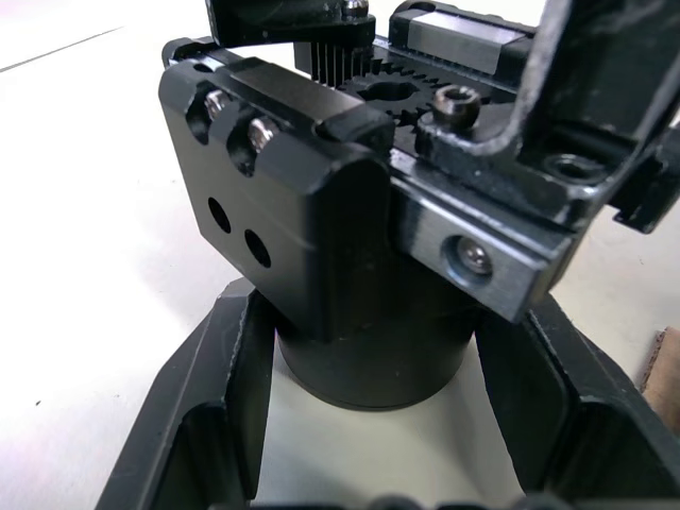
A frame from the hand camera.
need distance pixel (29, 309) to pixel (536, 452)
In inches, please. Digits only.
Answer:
4.8
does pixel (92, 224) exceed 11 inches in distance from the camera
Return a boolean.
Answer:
False
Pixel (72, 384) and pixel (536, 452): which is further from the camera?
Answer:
pixel (72, 384)
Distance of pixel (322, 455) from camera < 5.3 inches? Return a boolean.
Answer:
True
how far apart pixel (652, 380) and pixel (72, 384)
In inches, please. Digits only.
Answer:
5.2
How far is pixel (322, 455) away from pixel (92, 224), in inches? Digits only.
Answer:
4.0
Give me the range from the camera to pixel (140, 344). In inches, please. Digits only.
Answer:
4.0
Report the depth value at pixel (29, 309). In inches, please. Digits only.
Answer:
4.3
